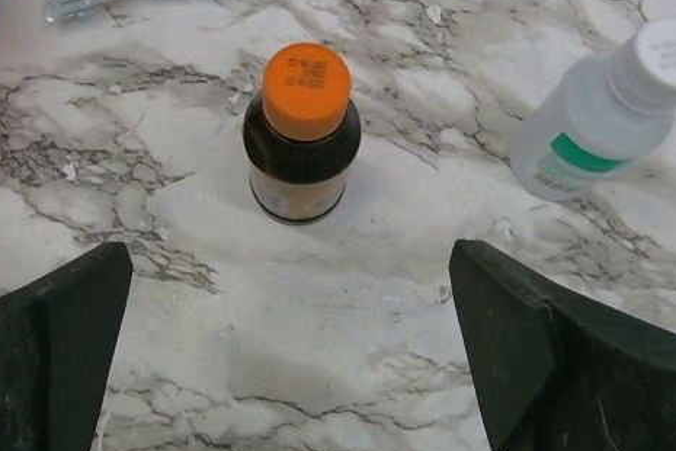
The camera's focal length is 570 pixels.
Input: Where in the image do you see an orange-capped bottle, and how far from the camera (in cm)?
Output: <304, 136>, 19cm
